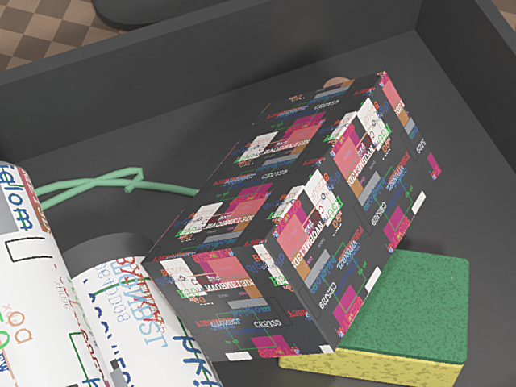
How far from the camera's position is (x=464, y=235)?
0.635 m

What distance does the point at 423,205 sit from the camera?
64.5 centimetres

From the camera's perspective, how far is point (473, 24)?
2.122 feet

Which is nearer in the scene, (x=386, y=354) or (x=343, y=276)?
(x=343, y=276)

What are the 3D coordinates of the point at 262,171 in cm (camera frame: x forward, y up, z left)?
(51.3, 1.0, -0.2)

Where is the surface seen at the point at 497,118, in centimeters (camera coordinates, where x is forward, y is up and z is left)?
(65.8, 4.4, -14.2)

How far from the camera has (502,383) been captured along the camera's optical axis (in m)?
0.587

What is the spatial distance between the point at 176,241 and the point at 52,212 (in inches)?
5.96

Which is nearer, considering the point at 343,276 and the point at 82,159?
the point at 343,276

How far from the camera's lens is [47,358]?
46.0 cm

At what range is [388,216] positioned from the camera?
51.7 centimetres

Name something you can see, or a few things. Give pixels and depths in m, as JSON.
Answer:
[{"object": "box", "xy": [296, 223], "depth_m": 0.468}]

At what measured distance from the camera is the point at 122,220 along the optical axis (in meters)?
0.628

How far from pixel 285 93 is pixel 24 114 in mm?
163

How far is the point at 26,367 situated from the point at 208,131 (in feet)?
0.800

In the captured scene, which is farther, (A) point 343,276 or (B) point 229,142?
(B) point 229,142

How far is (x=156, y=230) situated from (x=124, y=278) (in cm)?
9.5

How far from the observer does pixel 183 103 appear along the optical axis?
0.670 metres
